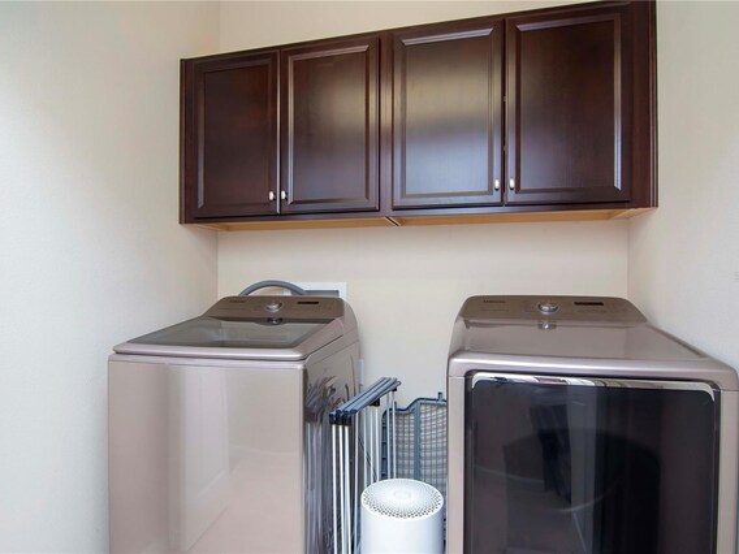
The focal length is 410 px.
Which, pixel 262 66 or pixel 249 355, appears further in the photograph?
pixel 262 66

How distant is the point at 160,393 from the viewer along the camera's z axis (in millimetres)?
1186

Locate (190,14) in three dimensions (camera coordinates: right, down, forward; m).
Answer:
(-0.80, -1.17, 1.80)

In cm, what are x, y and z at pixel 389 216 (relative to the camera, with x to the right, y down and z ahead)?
(8, -23, 155)

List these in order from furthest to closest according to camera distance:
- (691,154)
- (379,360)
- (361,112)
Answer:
(379,360)
(361,112)
(691,154)

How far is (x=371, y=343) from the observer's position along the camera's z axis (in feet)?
6.15

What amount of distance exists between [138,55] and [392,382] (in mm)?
1537

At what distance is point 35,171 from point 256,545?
4.01 ft

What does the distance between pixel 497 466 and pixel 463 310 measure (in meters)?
0.63

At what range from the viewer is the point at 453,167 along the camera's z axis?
4.82 feet

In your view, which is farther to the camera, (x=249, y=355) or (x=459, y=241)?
(x=459, y=241)

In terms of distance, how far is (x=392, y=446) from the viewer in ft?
5.77

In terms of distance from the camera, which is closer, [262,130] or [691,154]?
[691,154]

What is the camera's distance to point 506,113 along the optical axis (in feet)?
4.66

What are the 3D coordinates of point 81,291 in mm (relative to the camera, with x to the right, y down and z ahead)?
(-909, 47, 1268)

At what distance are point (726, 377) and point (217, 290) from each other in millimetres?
1940

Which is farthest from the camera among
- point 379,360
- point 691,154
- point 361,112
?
point 379,360

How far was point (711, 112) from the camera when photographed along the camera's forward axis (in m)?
1.02

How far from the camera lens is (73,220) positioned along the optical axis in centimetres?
124

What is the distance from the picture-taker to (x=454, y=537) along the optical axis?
1.00m

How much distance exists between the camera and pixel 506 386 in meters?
0.98

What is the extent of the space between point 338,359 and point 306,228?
744 mm

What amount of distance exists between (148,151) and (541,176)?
4.78ft
